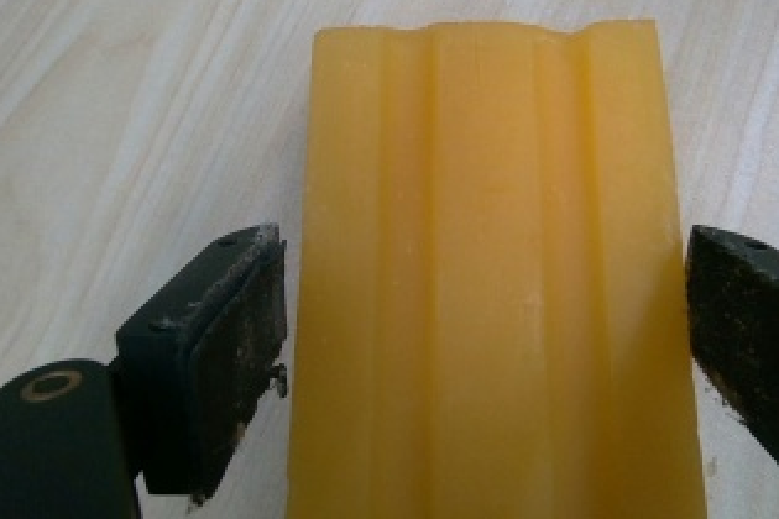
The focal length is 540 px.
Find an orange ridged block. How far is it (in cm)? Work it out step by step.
Location: (495, 389)
Endpoints: (302, 270), (681, 270)
Size in the image = 681 - 302 = 379 px
True size ≈ 6.9 cm
Distance from the camera = focal length * true size / size in the image = 540 * 6.9 / 379 = 9.8 cm
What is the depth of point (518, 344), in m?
0.095
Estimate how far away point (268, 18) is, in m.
0.147
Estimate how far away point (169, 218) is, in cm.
13.6
